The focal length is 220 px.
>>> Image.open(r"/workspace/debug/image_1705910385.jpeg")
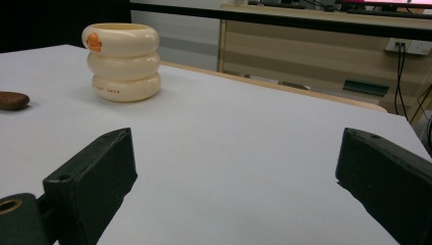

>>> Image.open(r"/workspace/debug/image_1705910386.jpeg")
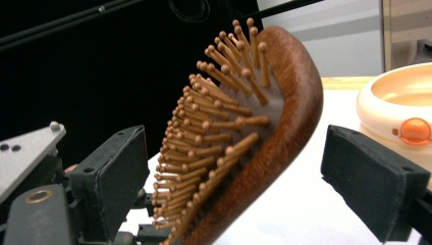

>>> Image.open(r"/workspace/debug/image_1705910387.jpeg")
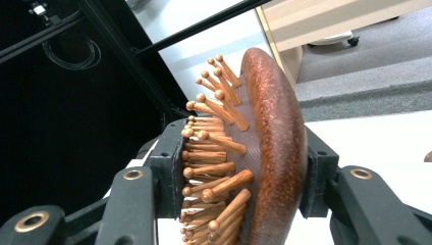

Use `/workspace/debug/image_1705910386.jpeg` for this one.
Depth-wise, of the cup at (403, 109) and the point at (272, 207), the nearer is the cup at (403, 109).
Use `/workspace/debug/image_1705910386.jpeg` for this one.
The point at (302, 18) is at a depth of 4.5 ft.
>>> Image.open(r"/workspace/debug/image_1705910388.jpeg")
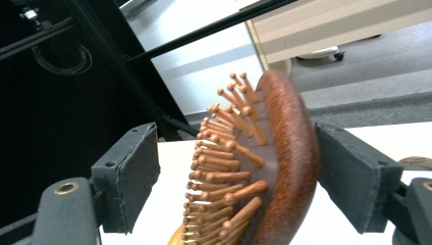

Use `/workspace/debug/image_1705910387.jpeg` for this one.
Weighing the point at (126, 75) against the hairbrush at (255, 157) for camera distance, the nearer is the hairbrush at (255, 157).
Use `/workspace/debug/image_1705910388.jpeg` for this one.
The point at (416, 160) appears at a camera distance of 0.8 ft.
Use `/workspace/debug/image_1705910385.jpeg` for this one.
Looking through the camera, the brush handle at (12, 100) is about 0.9 ft away.
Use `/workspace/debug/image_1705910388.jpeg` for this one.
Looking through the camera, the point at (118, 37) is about 4.1 ft away.
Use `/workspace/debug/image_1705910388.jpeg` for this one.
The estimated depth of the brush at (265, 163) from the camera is 0.2 ft.
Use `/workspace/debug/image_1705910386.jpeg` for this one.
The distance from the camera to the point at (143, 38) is 4.0 ft.
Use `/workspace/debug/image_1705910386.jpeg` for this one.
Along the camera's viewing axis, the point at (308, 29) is 4.5 ft out.
